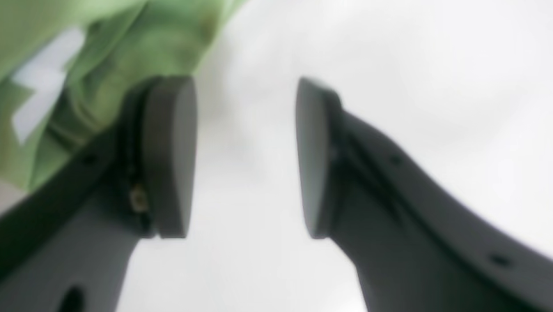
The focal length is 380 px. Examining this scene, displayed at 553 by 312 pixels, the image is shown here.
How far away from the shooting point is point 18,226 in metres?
0.060

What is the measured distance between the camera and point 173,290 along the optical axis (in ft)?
0.545

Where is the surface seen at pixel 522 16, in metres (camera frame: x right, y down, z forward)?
(0.111, -0.064, 0.178)

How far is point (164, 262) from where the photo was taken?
0.164 m

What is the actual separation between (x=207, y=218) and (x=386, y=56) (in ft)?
0.345

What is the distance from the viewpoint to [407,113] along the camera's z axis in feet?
0.575

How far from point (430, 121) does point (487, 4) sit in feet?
0.190

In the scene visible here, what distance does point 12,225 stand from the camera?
6.0 cm

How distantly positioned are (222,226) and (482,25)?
0.146 m

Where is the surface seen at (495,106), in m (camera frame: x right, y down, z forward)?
(0.101, -0.024, 0.185)

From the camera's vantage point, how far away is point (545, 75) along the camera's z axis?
0.186 metres

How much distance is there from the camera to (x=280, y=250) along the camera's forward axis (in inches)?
6.72

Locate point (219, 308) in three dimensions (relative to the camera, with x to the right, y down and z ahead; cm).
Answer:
(-2.5, 6.6, 17.0)

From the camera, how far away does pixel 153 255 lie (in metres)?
0.163

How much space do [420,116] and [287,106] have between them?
6.0 centimetres

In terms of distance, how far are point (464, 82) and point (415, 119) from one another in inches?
1.15

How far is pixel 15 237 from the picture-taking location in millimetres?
58

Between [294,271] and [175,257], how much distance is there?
0.171 feet
